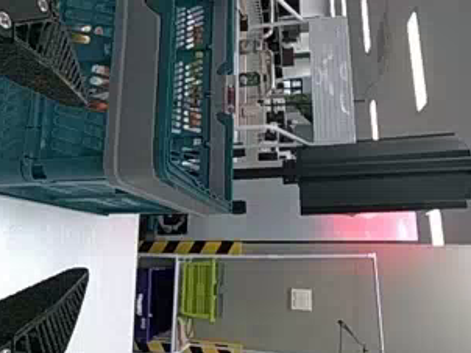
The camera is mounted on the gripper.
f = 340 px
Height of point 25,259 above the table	0 mm
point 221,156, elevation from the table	234 mm
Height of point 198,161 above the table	190 mm
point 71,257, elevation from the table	0 mm
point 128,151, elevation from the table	216 mm
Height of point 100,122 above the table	177 mm
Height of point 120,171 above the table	209 mm
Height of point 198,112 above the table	187 mm
